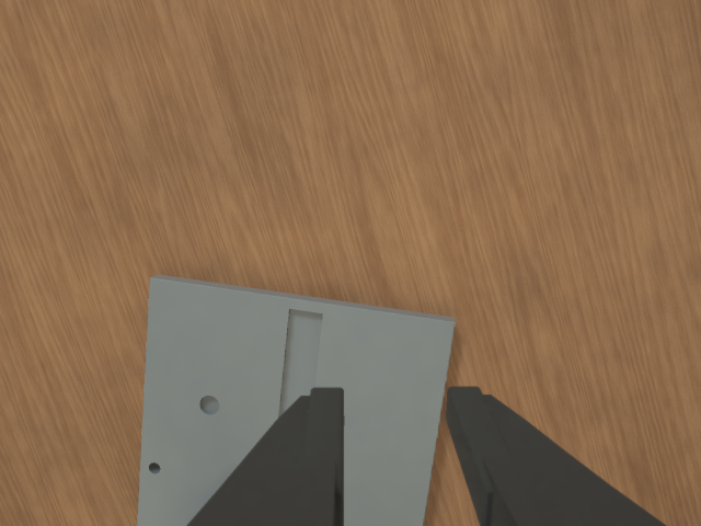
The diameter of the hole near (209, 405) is 0.011 meters.
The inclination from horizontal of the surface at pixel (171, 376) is 0 deg.
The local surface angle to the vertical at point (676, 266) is 90 deg.
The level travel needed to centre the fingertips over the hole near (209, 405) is 0.135 meters.
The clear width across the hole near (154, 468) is 0.007 meters.
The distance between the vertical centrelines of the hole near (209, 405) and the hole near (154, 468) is 0.053 meters.
